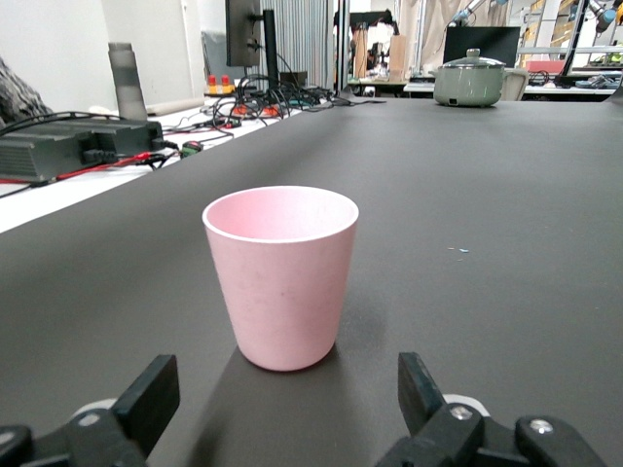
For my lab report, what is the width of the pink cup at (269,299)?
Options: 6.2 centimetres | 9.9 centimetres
6.2 centimetres
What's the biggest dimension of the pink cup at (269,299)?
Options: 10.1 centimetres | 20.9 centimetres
10.1 centimetres
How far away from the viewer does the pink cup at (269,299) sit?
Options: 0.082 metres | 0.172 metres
0.172 metres
